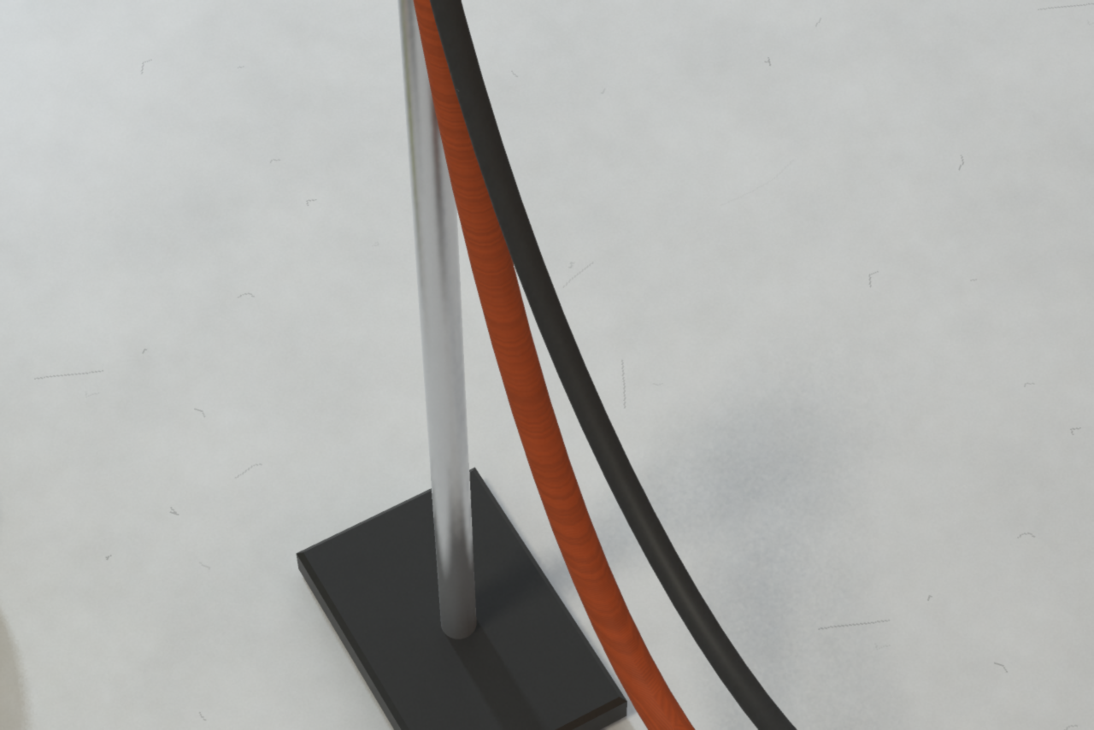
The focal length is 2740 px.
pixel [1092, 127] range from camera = 1077mm
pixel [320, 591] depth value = 946mm
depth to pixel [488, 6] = 1112mm
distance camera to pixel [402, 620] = 938mm
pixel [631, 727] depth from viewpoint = 932mm
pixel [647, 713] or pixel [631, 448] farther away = pixel [631, 448]
